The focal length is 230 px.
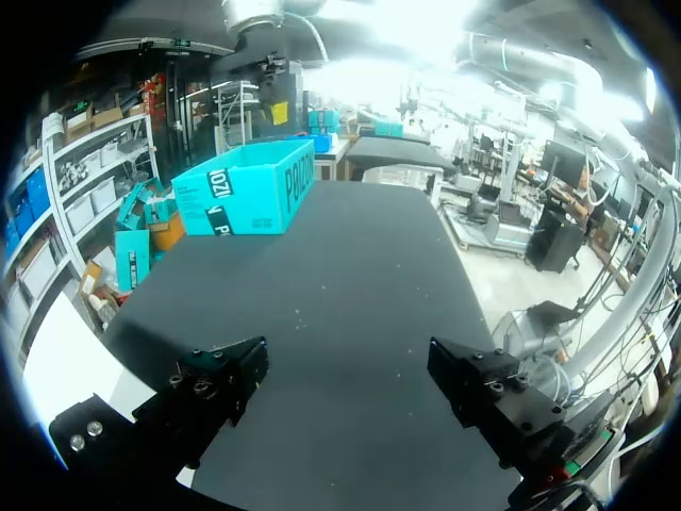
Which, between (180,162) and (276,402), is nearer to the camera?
(276,402)

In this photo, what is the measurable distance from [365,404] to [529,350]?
36.69 inches

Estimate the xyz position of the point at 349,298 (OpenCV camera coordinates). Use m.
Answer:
(0.004, 0.055, 0.342)

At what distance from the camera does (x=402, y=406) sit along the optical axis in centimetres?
20.9

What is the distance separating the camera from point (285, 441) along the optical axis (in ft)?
0.567

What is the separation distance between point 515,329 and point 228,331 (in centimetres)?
106.2

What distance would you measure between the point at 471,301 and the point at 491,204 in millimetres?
2134

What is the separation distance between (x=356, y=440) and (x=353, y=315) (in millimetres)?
173

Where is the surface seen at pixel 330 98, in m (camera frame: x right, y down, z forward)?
(-0.424, -4.205, 4.652)

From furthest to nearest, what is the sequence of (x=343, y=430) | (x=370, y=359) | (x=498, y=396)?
(x=370, y=359) → (x=343, y=430) → (x=498, y=396)

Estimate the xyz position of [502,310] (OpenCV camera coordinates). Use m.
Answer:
(1.052, 0.323, 1.232)

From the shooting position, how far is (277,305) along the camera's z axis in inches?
12.82

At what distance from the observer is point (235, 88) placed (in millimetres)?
2678

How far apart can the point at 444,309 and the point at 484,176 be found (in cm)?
348.1

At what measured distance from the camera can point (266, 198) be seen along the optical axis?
42.6 centimetres

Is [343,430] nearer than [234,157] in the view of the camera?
Yes

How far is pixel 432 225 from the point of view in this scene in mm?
542

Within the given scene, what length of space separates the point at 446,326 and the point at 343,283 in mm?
176

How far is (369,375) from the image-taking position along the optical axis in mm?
242

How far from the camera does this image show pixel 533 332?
0.714 meters

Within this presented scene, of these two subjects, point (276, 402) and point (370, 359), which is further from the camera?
point (370, 359)

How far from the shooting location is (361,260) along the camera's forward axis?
1.368 feet

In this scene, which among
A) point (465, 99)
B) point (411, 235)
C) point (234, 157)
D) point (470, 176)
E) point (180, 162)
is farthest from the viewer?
point (470, 176)
